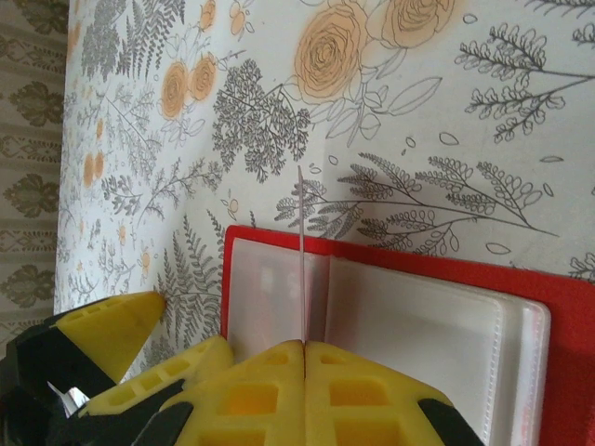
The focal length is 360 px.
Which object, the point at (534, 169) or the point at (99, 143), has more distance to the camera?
the point at (99, 143)

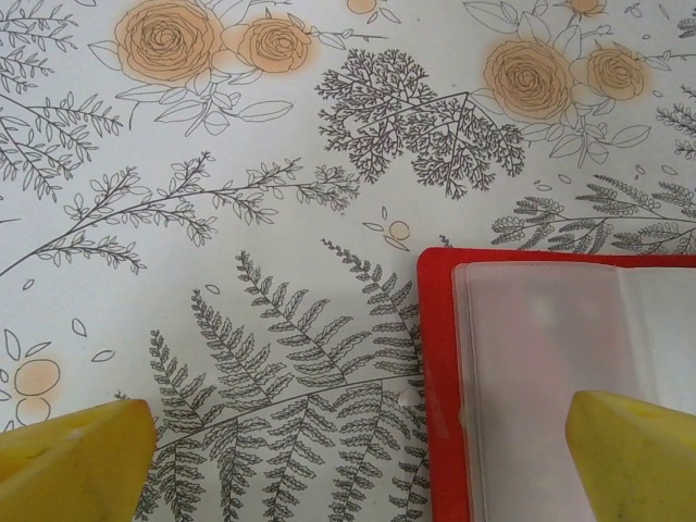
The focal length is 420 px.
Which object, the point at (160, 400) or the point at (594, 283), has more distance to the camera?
the point at (594, 283)

